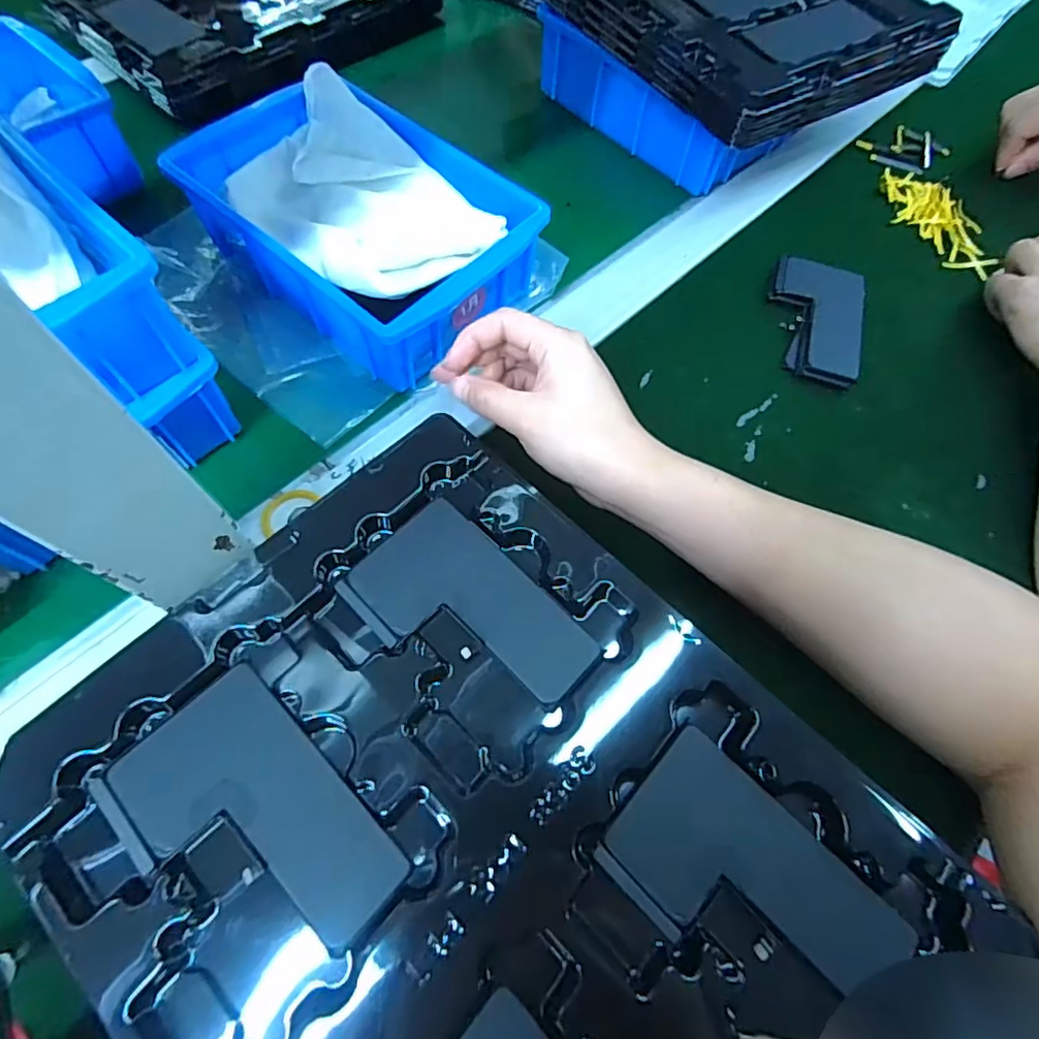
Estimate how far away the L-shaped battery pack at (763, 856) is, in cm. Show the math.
Opposite edges: (637, 789), (853, 987)
Physical size ≈ 10.0 cm
Apparent size = √((853 - 637)² + (987 - 789)²) = 293 px
Focal length ≈ 590 px
Depth = focal length × physical size / apparent size = 590 × 10.0 / 293 = 20.1 cm
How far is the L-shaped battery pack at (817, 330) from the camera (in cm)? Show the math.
Opposite edges: (817, 262), (817, 382)
Physical size ≈ 8.1 cm
Apparent size = 382 - 262 = 120 px
Depth = focal length × physical size / apparent size = 590 × 8.1 / 120 = 39.8 cm
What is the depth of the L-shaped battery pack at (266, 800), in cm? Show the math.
Opposite edges: (163, 722), (349, 947)
Physical size ≈ 9.7 cm
Apparent size = √((349 - 163)² + (947 - 722)²) = 292 px
Depth = focal length × physical size / apparent size = 590 × 9.7 / 292 = 19.6 cm
